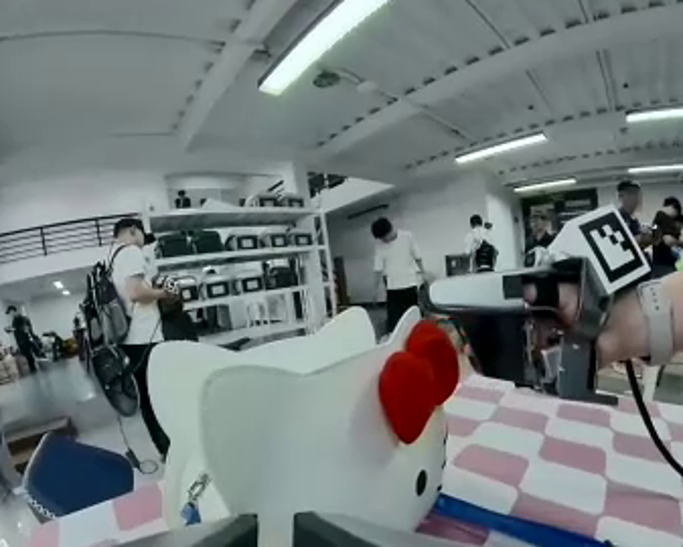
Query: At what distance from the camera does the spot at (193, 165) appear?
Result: 3.57 m
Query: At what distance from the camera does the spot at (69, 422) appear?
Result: 1.95 m
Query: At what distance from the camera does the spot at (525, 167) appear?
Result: 6.36 m
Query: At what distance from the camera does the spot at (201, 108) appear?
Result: 2.72 m
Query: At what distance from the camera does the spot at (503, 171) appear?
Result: 6.66 m
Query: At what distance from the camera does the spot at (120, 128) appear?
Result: 2.73 m
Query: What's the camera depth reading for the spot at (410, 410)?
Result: 0.19 m
